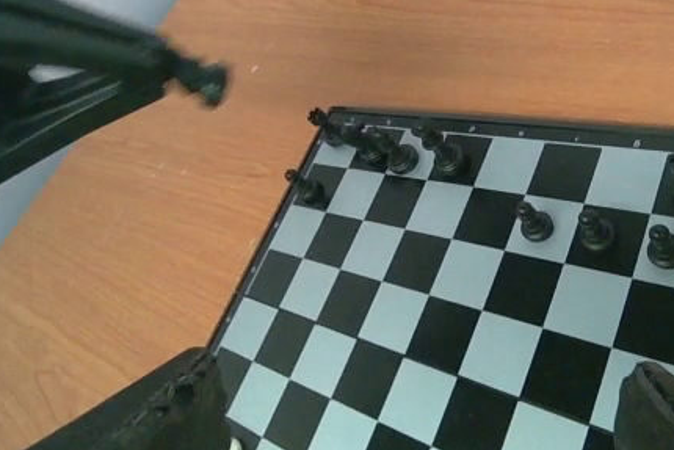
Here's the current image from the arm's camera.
the pawn at column 535, row 223 L-R distance from jaws - Right 52mm
the board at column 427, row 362 forward separation from fingertips along the tool axis - 147mm
